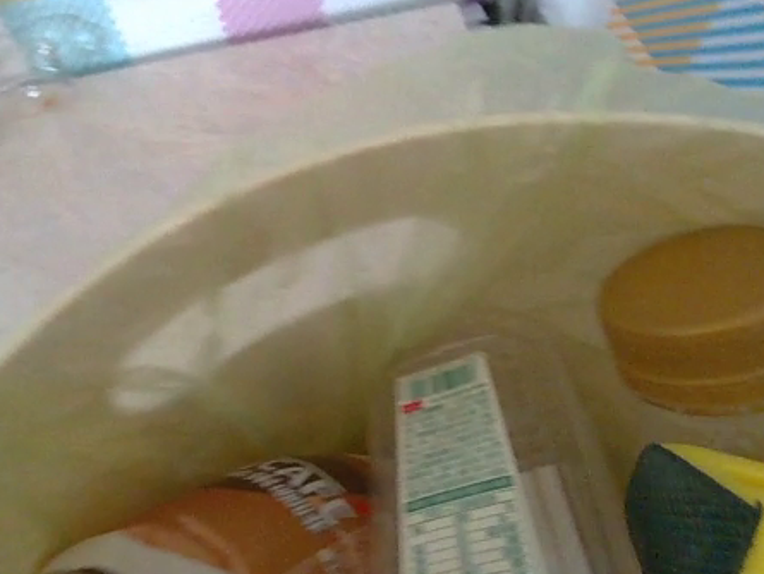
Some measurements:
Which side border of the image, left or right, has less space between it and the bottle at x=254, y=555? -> left
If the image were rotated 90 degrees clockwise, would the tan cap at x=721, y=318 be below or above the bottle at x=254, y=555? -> below
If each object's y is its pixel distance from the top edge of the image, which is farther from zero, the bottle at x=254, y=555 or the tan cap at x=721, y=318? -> the bottle
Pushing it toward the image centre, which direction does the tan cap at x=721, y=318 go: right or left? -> left
